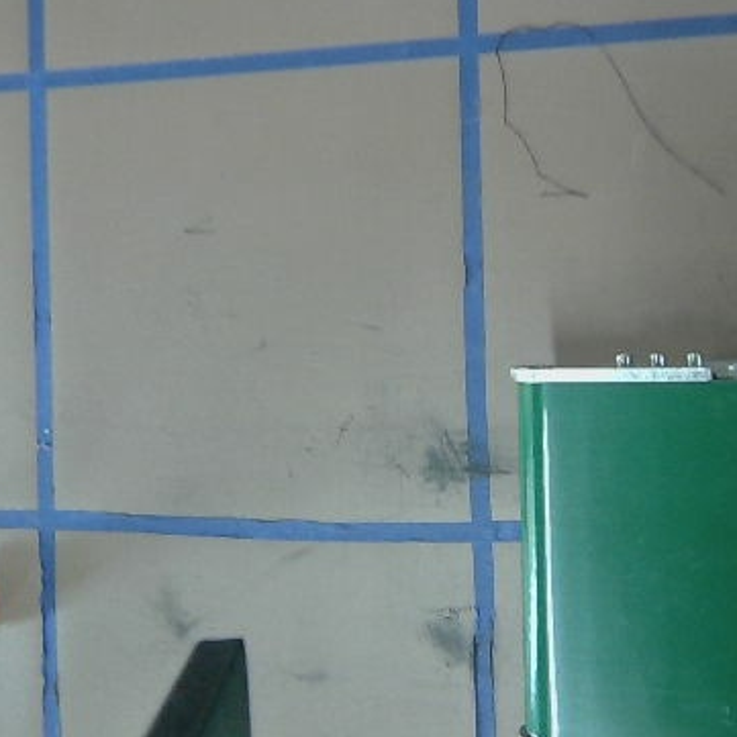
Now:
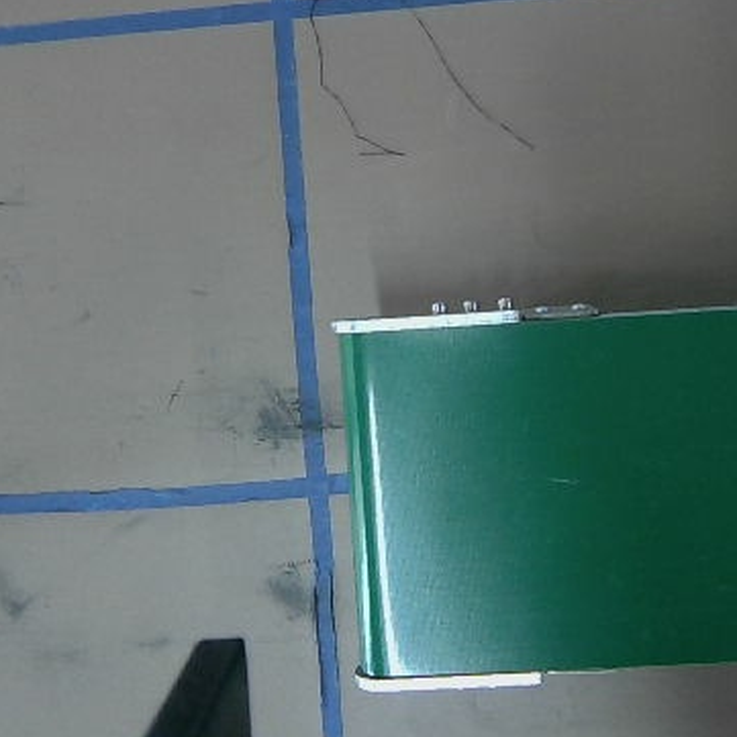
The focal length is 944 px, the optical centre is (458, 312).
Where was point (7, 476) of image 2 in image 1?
[179, 498]
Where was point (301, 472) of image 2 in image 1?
[466, 516]
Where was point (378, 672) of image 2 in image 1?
[543, 736]
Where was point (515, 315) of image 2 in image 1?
[706, 372]
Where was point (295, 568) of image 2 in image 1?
[455, 614]
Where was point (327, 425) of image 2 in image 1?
[495, 470]
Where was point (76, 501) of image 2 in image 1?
[243, 527]
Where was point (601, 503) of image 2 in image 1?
out of view
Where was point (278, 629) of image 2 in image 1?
[436, 676]
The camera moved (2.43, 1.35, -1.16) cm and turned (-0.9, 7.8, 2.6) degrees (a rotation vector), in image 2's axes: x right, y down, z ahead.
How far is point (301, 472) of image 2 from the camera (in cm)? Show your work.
Same point in image 1: (466, 516)
Lens distortion: small
Without the rotation = (466, 516) rotated by (0.9, -7.8, -2.6) degrees = (346, 504)
Parallax in x = 346 - 301 = 45 px
Pixels from centre = 346 - 458 = -112 px
Depth = (focal length * move right - pixels from centre * move ahead) / parallax = (944 * 2.43 - (-112) * (-1.16)) / 45 = (2293.92 - 129.92) / 45 = 2164 / 45 = 48.1 cm
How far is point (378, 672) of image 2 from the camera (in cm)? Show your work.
Same point in image 1: (543, 736)
Lens distortion: small
Without the rotation = (543, 736) rotated by (0.9, -7.8, -2.6) degrees = (433, 715)
Parallax in x = 433 - 378 = 55 px
Pixels from centre = 433 - 458 = -25 px
Depth = (focal length * move right - pixels from centre * move ahead) / parallax = (944 * 2.43 - (-25) * (-1.16)) / 55 = (2293.92 - 29) / 55 = 2264.92 / 55 = 41.2 cm
